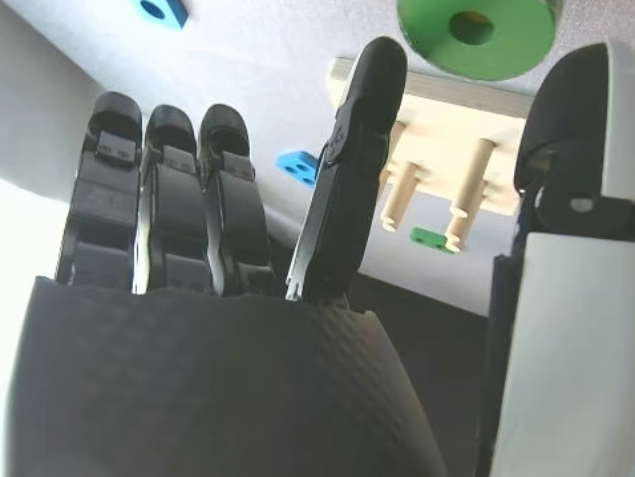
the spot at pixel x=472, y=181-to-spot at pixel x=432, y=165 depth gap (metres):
0.050
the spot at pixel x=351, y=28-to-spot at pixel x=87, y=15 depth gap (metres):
0.085
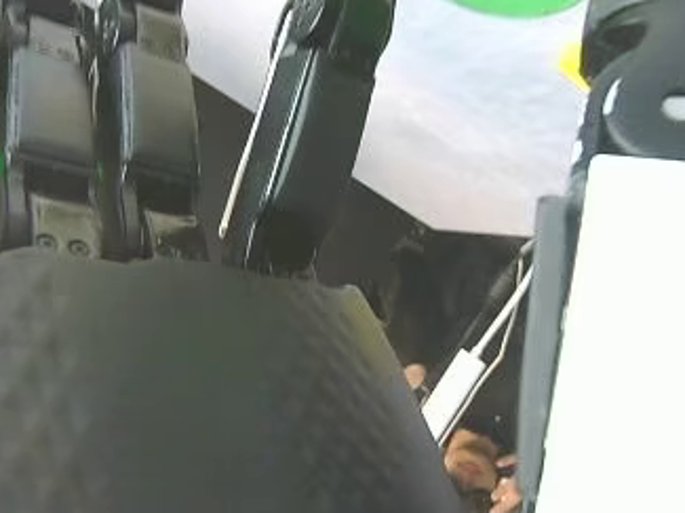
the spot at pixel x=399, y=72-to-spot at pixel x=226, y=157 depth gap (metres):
0.376
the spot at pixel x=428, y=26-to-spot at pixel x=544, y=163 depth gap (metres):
0.096
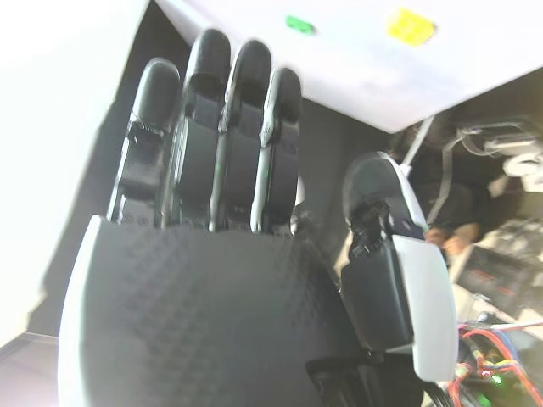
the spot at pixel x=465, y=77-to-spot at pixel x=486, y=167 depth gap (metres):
1.110
